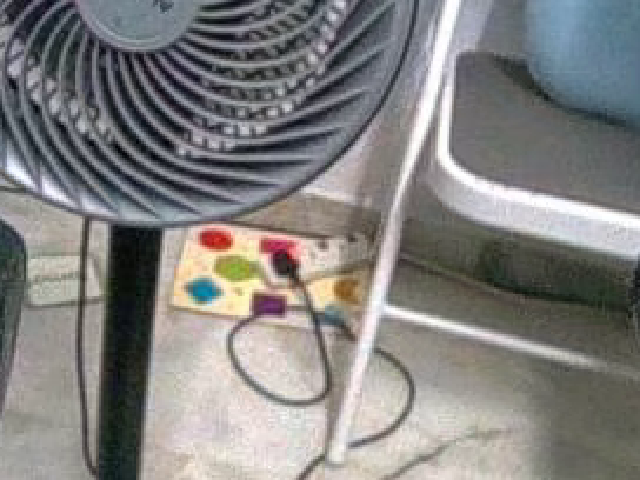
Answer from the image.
Q1. I want the one farther from the camera, the point at (45, 448) or the point at (1, 370).
A1. the point at (45, 448)

Q2. Calculate the distance from the point at (485, 208) to the point at (469, 142). No need to be exact.
A2. 80 millimetres

Q3. Tell me the distance between the camera and the point at (485, 208). No need to be exact.
A3. 905 millimetres

Q4. how much behind the point at (60, 31) is the point at (469, 142)
No need to be exact.
A4. 487 millimetres

Q5. depth of the point at (349, 260)
No need to be exact.
A5. 1358 millimetres

Q6. What is the direct line distance between the point at (1, 370) and the point at (45, 448)? No need to be exact.
A6. 1007 millimetres

Q7. What's the camera's distance to the point at (431, 361)? No need to be exact.
A7. 1247 millimetres

Q8. How long would a straight line from the point at (349, 260) to the point at (60, 31) be? No need to be exact.
A8. 920 millimetres

